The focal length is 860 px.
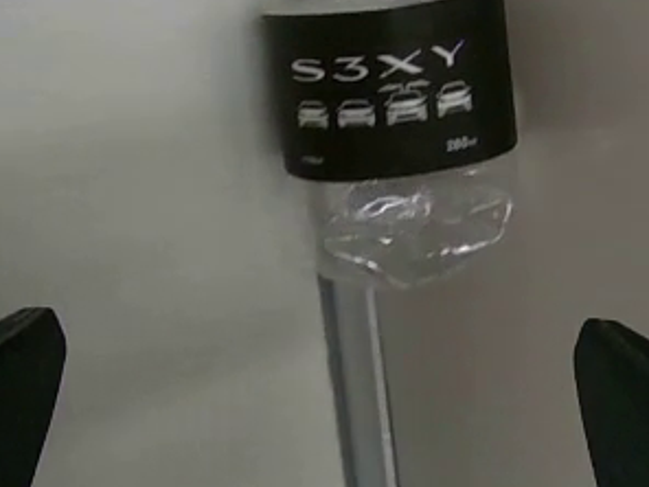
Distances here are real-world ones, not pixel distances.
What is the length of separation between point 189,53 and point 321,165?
0.048 meters

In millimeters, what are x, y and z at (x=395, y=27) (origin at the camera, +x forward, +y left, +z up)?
(211, -18, 53)

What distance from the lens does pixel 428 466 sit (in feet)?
1.038

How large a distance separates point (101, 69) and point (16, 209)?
0.139ft

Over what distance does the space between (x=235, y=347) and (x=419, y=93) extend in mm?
98

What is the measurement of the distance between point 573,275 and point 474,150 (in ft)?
0.153

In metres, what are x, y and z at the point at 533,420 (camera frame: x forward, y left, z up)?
(0.269, -0.066, -0.056)

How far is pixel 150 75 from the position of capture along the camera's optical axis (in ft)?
0.762

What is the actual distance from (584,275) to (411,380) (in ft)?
0.306

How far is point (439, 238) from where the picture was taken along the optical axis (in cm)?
23.8

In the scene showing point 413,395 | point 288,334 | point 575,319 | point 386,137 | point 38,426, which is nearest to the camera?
point 38,426

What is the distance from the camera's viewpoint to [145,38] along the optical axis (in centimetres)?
23.0

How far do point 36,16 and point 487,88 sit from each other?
0.116 meters

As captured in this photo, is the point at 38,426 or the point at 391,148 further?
the point at 391,148

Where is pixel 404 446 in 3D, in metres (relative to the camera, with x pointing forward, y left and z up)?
(0.323, -0.030, -0.076)

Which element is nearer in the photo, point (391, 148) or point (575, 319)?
point (391, 148)

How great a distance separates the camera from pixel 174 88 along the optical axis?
23.7 centimetres

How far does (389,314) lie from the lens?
0.307 meters

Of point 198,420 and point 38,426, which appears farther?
point 198,420

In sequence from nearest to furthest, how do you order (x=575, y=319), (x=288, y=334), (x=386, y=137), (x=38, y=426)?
(x=38, y=426) < (x=386, y=137) < (x=575, y=319) < (x=288, y=334)

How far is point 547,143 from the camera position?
231mm

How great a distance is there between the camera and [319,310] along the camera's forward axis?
0.913 ft

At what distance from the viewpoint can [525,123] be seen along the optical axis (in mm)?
235
